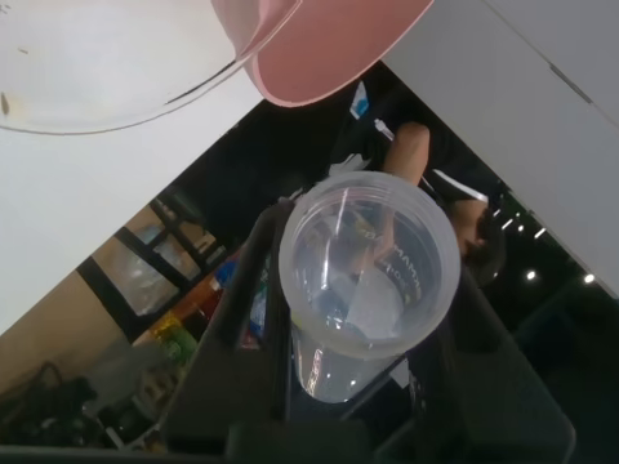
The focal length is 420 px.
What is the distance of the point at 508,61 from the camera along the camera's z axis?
15.47 inches

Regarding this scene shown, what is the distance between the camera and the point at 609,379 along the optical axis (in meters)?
2.179

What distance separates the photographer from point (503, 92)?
0.436 metres

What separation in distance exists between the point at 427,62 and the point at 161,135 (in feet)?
1.268

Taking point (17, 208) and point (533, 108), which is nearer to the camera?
point (17, 208)

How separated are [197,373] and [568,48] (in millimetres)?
371

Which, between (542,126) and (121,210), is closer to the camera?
(121,210)

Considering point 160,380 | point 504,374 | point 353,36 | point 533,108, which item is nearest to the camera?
point 504,374

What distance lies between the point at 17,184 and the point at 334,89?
184 mm

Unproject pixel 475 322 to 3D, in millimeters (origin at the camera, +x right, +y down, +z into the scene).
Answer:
(34, 19, 85)

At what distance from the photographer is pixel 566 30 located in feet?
1.015

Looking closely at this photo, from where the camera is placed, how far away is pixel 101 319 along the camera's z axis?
2.493 meters

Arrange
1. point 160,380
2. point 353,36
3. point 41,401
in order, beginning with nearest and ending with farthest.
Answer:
point 353,36 < point 41,401 < point 160,380

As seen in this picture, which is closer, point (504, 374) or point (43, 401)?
point (504, 374)

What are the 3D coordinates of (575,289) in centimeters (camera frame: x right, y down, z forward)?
(145.7, 31.4, 227.3)

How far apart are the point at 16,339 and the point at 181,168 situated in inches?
89.30

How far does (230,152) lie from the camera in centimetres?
85.4

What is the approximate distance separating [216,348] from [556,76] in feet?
1.280

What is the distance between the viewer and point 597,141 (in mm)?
370

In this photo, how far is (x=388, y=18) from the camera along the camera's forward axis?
0.790 feet

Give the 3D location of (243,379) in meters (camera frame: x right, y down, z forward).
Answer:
(-0.012, 0.026, 0.073)

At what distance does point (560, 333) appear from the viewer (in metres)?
2.281

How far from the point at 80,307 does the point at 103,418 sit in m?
1.535
